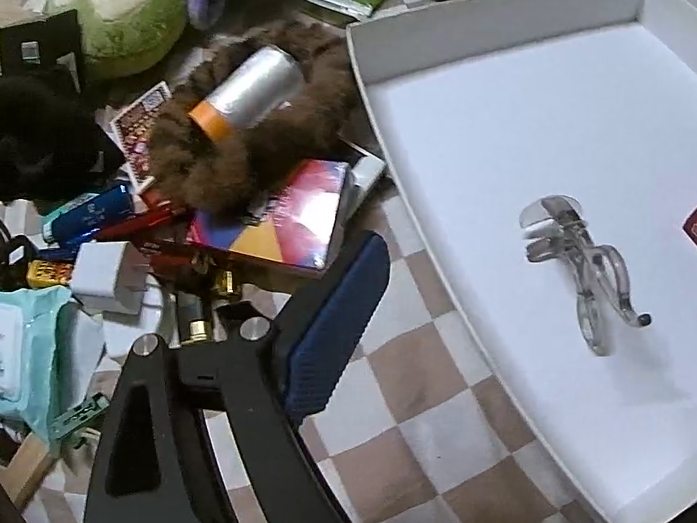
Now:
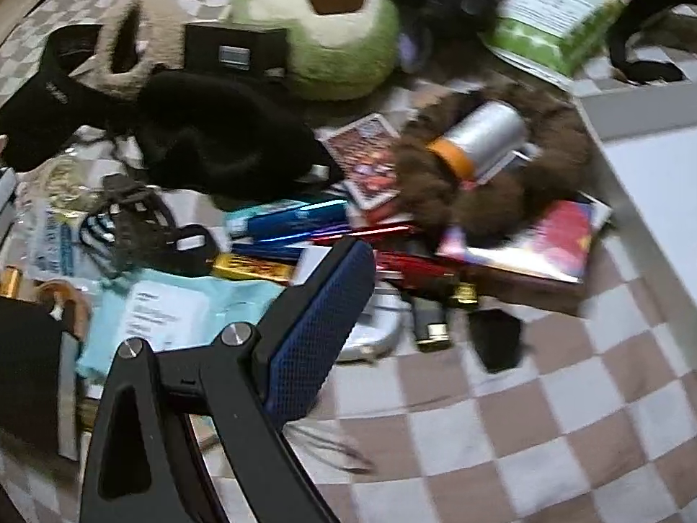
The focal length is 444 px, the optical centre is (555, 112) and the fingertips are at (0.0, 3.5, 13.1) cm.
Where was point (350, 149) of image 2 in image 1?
[133, 127]
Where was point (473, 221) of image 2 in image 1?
[205, 197]
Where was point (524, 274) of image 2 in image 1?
[262, 258]
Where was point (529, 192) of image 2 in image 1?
[257, 156]
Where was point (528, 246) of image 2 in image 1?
[269, 222]
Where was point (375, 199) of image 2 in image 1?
[145, 181]
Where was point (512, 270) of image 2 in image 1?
[249, 254]
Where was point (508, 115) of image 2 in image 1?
[278, 60]
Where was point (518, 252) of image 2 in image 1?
[257, 231]
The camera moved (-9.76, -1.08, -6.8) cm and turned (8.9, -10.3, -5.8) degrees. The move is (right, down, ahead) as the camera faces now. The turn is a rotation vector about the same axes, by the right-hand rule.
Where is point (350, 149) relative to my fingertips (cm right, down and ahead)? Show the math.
Same point in image 1: (133, 127)
Lens distortion: too large to triangulate
Depth: about 31.9 cm
Right of the camera: about -15.9 cm
Down from the camera: about 2.9 cm
Offset = (right, down, depth) - fingertips = (-15.9, 2.9, 31.9) - (0.0, 3.5, 13.1) = (-15.9, -0.6, 18.8) cm
Is that point where the fingertips would close? no
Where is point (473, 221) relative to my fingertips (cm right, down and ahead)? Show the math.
Same point in image 1: (205, 197)
Lens distortion: too large to triangulate
Depth: about 25.1 cm
Right of the camera: about -4.8 cm
Down from the camera: about 6.4 cm
Offset = (right, down, depth) - fingertips = (-4.8, 6.4, 25.1) - (0.0, 3.5, 13.1) = (-4.8, 2.9, 12.0) cm
Is that point where the fingertips would close? no
